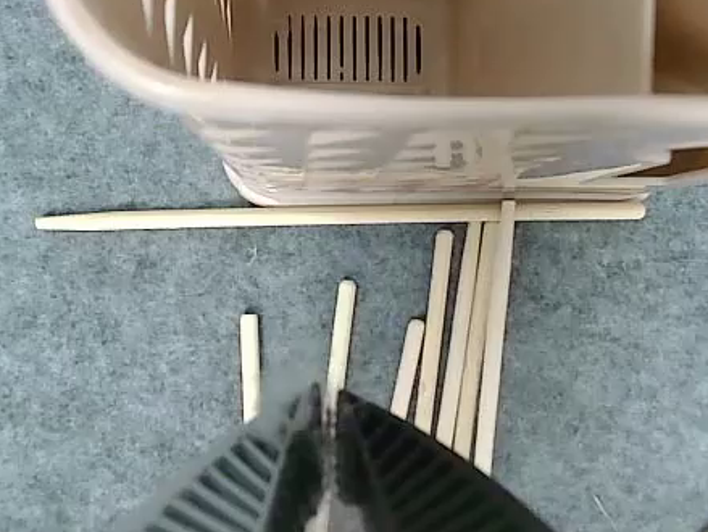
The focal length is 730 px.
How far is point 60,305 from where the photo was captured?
0.756ft

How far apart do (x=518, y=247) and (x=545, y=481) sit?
0.259ft

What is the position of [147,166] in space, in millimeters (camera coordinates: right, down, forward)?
(-64, -31, 232)

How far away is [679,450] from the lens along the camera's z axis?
0.243m

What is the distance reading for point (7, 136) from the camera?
230mm

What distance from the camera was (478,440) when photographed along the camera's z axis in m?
0.232

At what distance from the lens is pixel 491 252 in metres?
0.233

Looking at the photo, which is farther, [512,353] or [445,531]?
[512,353]

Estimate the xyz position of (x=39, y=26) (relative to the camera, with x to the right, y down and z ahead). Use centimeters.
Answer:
(-9.6, -7.3, 23.0)

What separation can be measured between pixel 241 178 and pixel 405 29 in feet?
0.227

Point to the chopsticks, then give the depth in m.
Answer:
[458,323], 0.233 m

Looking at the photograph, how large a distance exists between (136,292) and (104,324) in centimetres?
1.4

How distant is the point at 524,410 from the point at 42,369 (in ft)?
0.508

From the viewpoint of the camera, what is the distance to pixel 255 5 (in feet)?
0.735

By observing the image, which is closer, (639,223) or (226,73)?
(226,73)

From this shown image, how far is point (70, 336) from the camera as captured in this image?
0.231 m

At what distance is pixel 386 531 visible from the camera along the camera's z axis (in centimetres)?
9.6

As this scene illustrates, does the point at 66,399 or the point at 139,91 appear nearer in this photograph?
the point at 139,91
